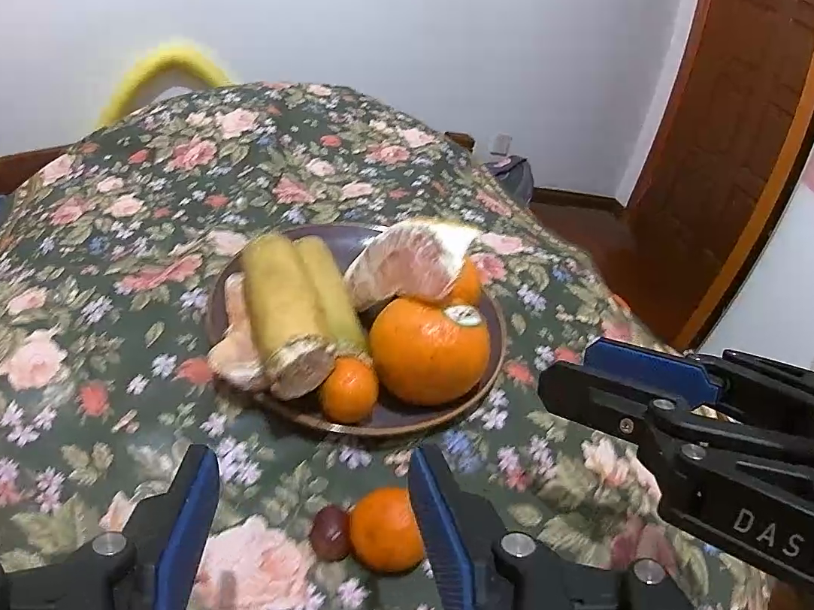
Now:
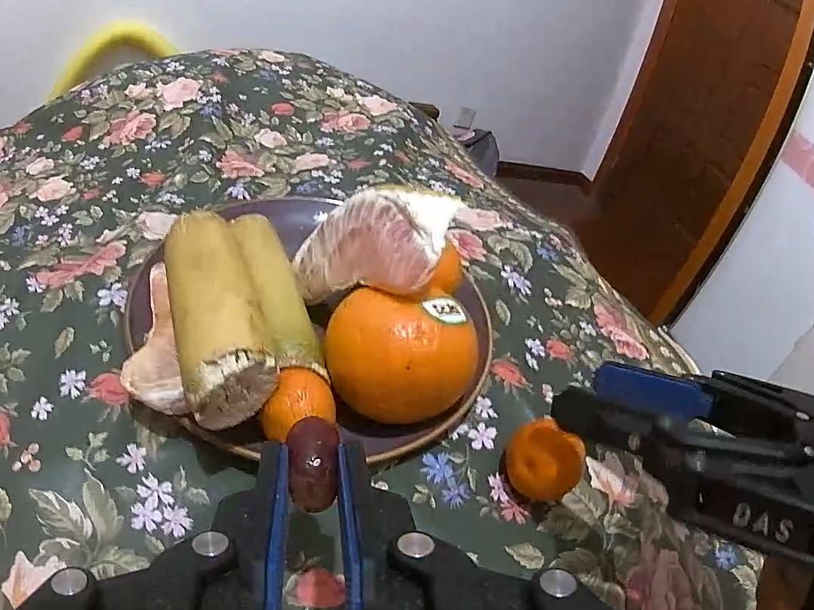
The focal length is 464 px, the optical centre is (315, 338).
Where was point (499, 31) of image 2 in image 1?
[533, 58]
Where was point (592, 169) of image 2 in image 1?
[625, 195]
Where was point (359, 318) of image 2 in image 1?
[396, 321]
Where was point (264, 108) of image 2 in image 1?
[314, 139]
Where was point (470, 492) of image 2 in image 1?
[481, 462]
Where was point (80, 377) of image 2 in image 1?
[171, 361]
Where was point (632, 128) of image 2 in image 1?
[663, 153]
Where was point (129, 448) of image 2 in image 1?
[212, 416]
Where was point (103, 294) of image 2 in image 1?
[185, 298]
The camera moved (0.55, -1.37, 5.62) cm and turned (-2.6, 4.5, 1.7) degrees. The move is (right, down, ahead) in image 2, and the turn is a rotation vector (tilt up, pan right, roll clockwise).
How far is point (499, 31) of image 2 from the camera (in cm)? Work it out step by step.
Match in image 1: (533, 58)
Lens distortion: too large to triangulate
Depth by eye ≈ 135.0 cm
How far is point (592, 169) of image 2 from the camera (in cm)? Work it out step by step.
Match in image 1: (625, 195)
Lens distortion: too large to triangulate
Depth by eye ≈ 196.0 cm
